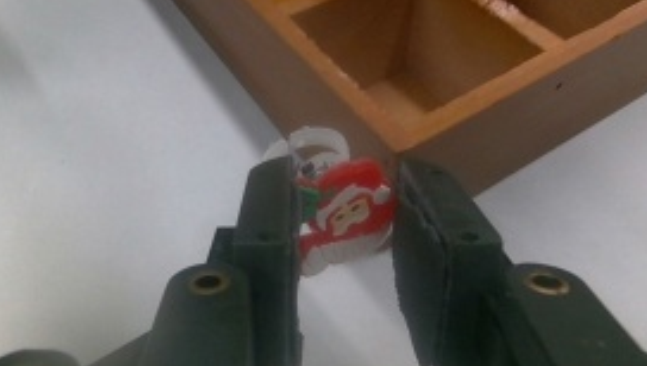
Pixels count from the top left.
Operator: Distance between point <379, 22> and the small red Santa charm at <343, 212> please
[A] 2.5 inches
[B] 4.7 inches
Robot: [B]
Operator: Determine whether the box wall at <462, 110> is positioned at a distance of less than 3 inches from the camera.
[A] Yes
[B] No
Robot: [B]
Operator: the depth at the small red Santa charm at <343, 212>?
[A] 1.5 inches
[B] 3.3 inches
Robot: [B]
Operator: What is the Euclidean distance between point <586, 15> and point <15, 43>?
[A] 9.8 inches
[B] 18.2 inches
Robot: [A]
